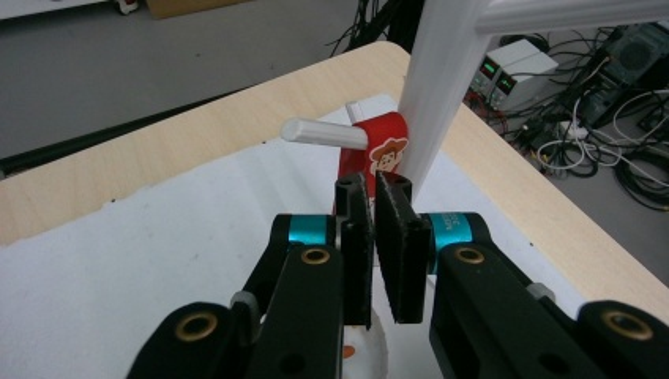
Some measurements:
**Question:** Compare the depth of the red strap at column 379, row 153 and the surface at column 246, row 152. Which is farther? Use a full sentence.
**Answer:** Comparing the surface at column 246, row 152 and the red strap at column 379, row 153, the more distant object is the surface at column 246, row 152.

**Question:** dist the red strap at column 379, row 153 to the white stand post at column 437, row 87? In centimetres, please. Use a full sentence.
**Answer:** As the crow flies, the red strap at column 379, row 153 to the white stand post at column 437, row 87 is 3 cm.

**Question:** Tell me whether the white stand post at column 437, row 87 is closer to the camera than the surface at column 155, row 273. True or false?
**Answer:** True.

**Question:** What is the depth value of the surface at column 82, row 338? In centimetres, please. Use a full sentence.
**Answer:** From the viewpoint of this photo, the surface at column 82, row 338 is 21 cm away.

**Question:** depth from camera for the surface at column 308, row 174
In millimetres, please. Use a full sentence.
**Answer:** The surface at column 308, row 174 sits 288 mm from the camera.

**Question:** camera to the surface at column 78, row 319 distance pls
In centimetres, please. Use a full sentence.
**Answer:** Along the camera's viewing axis, the surface at column 78, row 319 is 22 cm out.

